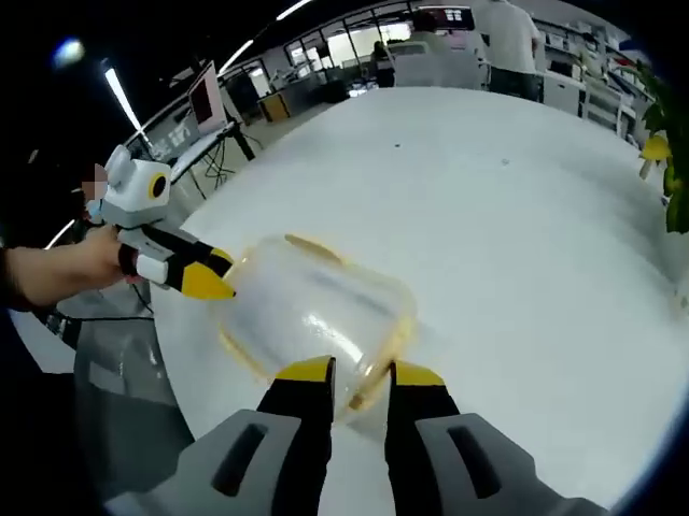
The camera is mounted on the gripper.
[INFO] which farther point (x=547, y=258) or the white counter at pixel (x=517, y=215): The white counter at pixel (x=517, y=215)
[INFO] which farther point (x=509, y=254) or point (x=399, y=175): Point (x=399, y=175)
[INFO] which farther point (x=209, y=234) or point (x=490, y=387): Point (x=209, y=234)
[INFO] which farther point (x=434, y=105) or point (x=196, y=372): Point (x=434, y=105)
